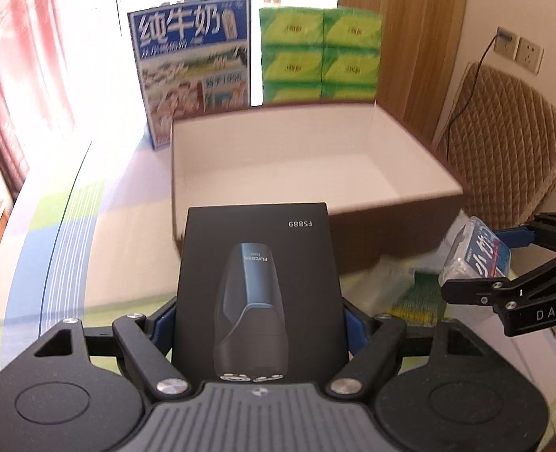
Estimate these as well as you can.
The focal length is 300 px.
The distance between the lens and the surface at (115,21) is 1.06 metres.
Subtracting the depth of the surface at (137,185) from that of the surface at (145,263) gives -0.10 metres.
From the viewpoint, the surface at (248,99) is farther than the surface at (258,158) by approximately 0.09 metres.
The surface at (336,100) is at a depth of 0.45 metres.
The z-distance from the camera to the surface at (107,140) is 0.56 metres.
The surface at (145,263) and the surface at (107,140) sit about 0.38 metres from each other.
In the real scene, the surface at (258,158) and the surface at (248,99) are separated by 0.18 metres, point to point.
